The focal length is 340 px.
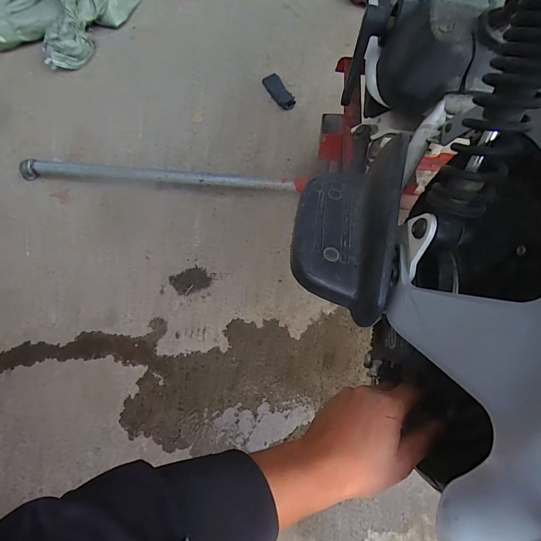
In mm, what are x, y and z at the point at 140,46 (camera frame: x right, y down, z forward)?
(-427, -728, 1117)

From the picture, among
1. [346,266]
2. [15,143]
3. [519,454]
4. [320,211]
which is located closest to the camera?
[519,454]

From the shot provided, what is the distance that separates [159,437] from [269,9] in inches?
52.79

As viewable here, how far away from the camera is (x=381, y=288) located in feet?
1.00

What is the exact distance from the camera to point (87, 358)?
2.137 feet

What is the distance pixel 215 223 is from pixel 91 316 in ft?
1.11

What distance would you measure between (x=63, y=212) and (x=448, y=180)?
83.5cm

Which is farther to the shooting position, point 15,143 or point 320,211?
point 15,143

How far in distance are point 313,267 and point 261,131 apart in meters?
0.71

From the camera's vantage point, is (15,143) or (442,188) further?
(15,143)

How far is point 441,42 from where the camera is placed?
0.39 metres

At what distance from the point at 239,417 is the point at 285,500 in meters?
0.38

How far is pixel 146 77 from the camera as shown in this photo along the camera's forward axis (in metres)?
1.02

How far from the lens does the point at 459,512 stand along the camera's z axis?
237 millimetres

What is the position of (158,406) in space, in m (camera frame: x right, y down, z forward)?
(-0.207, 0.251, 0.609)

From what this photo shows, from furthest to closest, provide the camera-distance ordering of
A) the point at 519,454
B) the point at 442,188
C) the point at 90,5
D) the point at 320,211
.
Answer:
the point at 90,5 → the point at 320,211 → the point at 442,188 → the point at 519,454

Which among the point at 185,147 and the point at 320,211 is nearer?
the point at 320,211

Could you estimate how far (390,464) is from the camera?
0.28 metres

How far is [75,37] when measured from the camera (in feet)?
3.31

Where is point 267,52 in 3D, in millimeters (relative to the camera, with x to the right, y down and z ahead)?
(-11, -675, 1082)

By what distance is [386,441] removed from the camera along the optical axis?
0.28 meters

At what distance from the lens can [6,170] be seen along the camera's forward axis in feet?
2.79

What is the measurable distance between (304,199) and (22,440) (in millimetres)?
642
